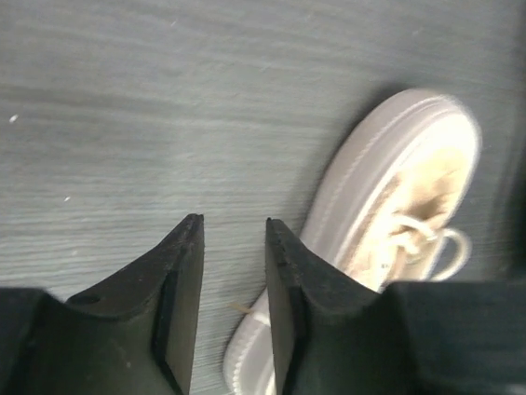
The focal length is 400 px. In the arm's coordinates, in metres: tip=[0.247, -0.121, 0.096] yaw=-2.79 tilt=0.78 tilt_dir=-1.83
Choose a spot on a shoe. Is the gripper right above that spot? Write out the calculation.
Shoe: at (397, 180)
Where the gripper would land: (159, 172)
Error right in the image ≈ 0.132 m
Error up in the image ≈ -0.011 m
Image right, in the arm's axes = (cos(yaw), sin(yaw)) = (cos(-2.79), sin(-2.79)) = (-0.939, -0.344)
Image up, in the arm's axes = (-sin(yaw), cos(yaw)) = (0.344, -0.939)
Move = error right × image right + error up × image up = 0.132 × (-0.939, -0.344) + (-0.011) × (0.344, -0.939) = (-0.128, -0.035) m
Goal = tip + move = (0.247, -0.121) + (-0.128, -0.035) = (0.119, -0.156) m
Length of the move = √((-0.128)² + (-0.035)²) = 0.133 m
Lined up (within 0.02 m)? 0.133 ≥ 0.02, so no
